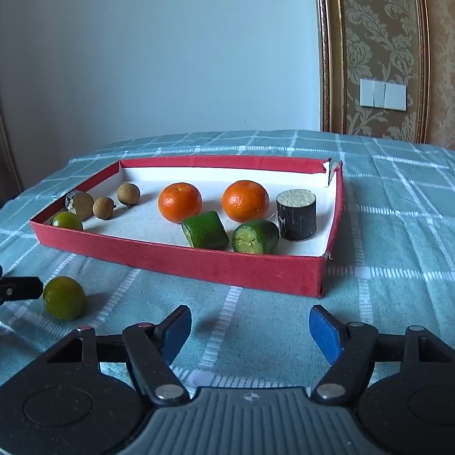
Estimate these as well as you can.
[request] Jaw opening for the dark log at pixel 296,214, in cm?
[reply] 3.3 cm wide.
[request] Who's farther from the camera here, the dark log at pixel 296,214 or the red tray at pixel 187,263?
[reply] That would be the dark log.
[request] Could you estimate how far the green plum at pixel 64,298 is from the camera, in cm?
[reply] Estimated at 15.8 cm.
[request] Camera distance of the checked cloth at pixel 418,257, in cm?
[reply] Approximately 20.8 cm.
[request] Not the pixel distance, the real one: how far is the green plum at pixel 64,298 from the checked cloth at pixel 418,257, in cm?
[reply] Approximately 28.2 cm.
